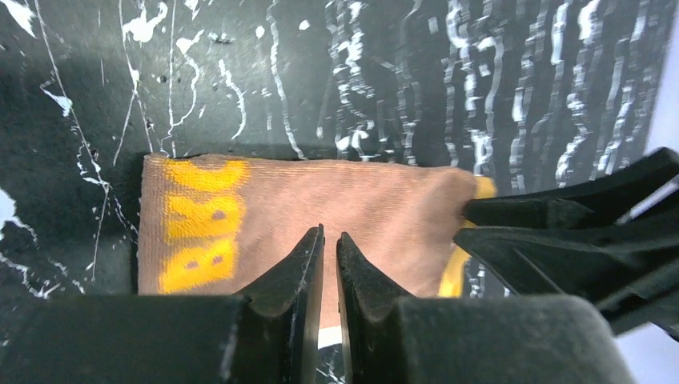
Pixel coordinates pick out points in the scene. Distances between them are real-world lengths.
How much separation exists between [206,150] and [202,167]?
21 millimetres

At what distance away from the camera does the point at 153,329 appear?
0.032 meters

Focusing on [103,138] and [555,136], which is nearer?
[103,138]

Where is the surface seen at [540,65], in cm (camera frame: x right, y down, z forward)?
(19.5, -12.3, 32.3)

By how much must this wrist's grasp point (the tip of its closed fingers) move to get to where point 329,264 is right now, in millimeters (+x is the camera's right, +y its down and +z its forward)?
(0, 26, 76)

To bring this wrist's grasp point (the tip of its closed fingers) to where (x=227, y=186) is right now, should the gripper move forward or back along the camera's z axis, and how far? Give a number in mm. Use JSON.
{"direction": "forward", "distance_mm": 23}

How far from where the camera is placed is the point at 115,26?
149mm

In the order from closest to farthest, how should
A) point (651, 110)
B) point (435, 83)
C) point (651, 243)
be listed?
point (651, 243)
point (435, 83)
point (651, 110)

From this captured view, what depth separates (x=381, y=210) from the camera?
0.769 ft

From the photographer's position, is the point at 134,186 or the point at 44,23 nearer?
the point at 44,23

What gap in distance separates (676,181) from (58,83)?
0.317m

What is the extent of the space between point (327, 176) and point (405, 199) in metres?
0.066

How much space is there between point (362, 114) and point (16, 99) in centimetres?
17.4

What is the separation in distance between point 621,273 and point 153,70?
26.0 centimetres

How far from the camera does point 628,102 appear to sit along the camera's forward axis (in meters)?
0.447

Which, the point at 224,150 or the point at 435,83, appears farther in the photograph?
the point at 435,83

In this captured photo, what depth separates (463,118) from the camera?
0.930ft

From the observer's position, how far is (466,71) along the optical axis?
0.893 feet

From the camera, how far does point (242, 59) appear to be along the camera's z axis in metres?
0.180

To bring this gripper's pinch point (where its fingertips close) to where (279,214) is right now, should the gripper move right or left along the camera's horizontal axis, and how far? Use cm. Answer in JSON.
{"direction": "left", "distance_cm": 2.8}

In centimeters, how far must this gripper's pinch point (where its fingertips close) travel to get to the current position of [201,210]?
6.5

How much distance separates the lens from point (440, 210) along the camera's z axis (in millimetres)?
259

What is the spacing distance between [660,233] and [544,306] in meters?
0.187

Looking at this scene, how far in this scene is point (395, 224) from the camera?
0.244 meters

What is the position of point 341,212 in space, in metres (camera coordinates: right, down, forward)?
(0.005, 0.011, 0.219)

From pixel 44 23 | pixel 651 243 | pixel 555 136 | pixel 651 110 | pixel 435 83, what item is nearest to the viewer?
pixel 44 23

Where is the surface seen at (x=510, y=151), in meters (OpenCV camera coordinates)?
(0.170, -0.042, 0.331)
